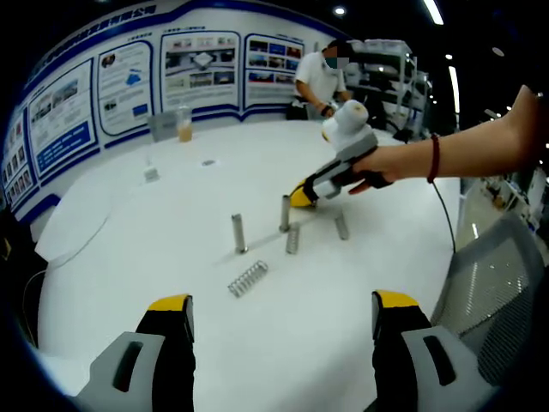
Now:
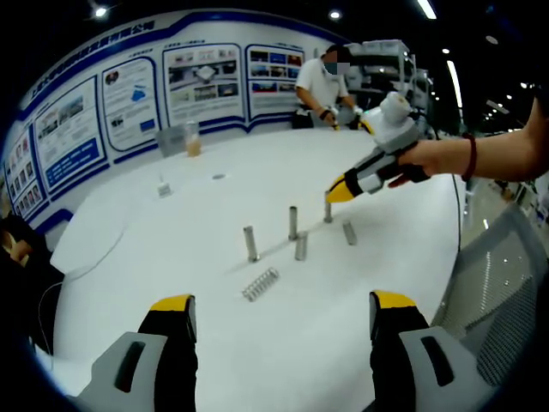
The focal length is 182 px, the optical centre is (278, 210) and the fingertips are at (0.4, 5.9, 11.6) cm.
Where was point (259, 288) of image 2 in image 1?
[246, 282]
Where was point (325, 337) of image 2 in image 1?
[317, 337]
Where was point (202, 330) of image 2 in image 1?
[198, 330]
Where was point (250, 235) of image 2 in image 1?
[238, 224]
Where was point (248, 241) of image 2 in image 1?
[236, 231]
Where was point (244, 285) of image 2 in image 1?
[231, 279]
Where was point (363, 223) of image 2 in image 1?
[355, 218]
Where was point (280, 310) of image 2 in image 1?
[269, 307]
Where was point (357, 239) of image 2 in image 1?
[349, 233]
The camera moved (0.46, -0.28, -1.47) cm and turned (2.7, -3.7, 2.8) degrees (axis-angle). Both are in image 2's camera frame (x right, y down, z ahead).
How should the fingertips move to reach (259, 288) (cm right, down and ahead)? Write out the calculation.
In image 1: (246, 282)
Lens distortion: small
Corrected for the turn = (246, 282) rotated by (-2.7, 3.7, -2.8) degrees = (261, 293)
Disparity in y = 293 - 288 = 5 px, too small to triangulate
Estimated depth ≈ 21.4 cm
Right of the camera ≈ -2.4 cm
Down from the camera ≈ 9.8 cm
Offset = (right, down, depth) - fingertips = (-2.4, 9.8, 21.4) - (0.4, 5.9, 11.6) = (-2.8, 3.9, 9.8) cm
Between the fingers? no
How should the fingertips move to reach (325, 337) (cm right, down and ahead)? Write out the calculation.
In image 1: (317, 337)
Lens distortion: too large to triangulate
Estimated depth ≈ 15.5 cm
Right of the camera ≈ 5.0 cm
Down from the camera ≈ 13.6 cm
Offset = (right, down, depth) - fingertips = (5.0, 13.6, 15.5) - (0.4, 5.9, 11.6) = (4.6, 7.7, 3.9) cm
Between the fingers? no
